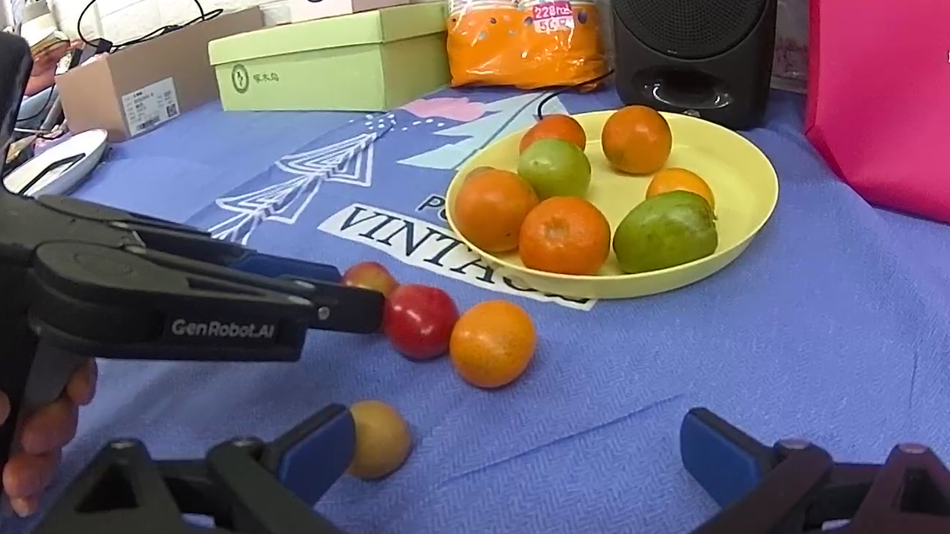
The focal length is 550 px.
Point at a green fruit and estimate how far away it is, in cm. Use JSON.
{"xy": [670, 230], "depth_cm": 22.5}
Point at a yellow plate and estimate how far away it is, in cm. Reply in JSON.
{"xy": [743, 180], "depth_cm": 29.7}
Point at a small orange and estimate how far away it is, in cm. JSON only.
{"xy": [638, 138], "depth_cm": 30.9}
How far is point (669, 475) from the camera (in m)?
0.162
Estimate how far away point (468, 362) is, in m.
0.195
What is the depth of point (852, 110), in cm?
25.0
